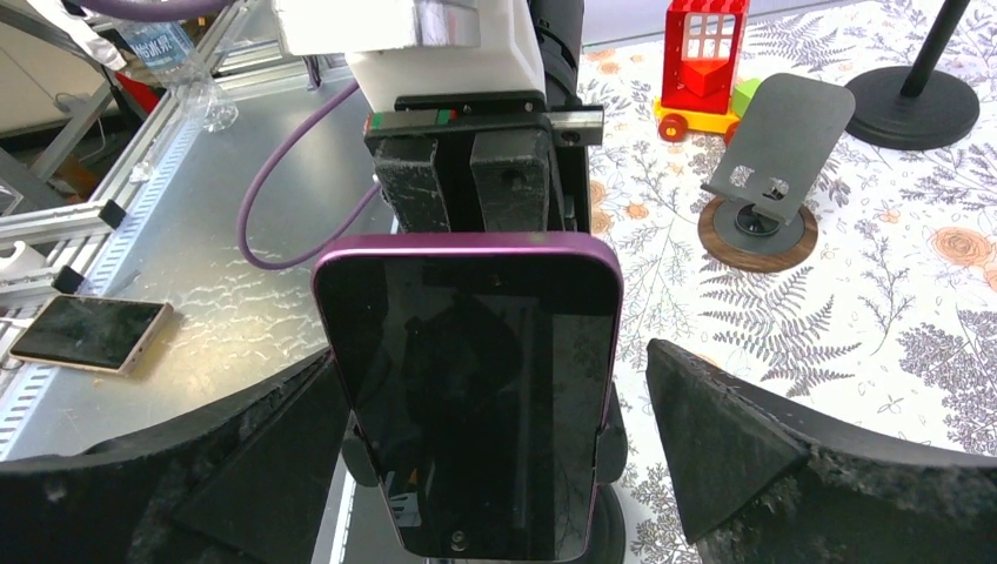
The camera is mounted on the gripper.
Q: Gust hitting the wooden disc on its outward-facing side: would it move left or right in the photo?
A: left
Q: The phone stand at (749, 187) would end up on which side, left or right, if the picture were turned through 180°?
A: left
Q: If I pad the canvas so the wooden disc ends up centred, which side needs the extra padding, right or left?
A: right
